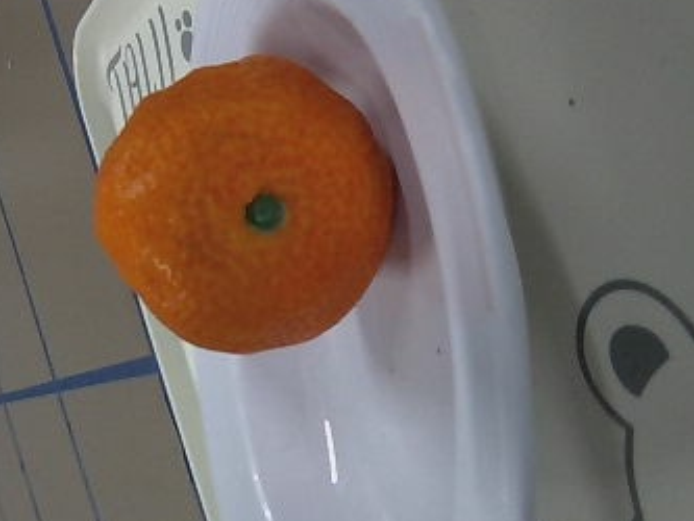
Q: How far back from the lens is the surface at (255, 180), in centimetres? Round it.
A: About 21 centimetres.
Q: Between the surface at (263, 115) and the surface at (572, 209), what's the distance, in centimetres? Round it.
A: About 7 centimetres.
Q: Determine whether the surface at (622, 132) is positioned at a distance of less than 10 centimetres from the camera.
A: No.
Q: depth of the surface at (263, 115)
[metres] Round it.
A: About 0.21 metres.
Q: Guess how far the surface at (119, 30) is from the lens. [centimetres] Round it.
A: About 40 centimetres.
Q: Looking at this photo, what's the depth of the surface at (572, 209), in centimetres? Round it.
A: About 21 centimetres.
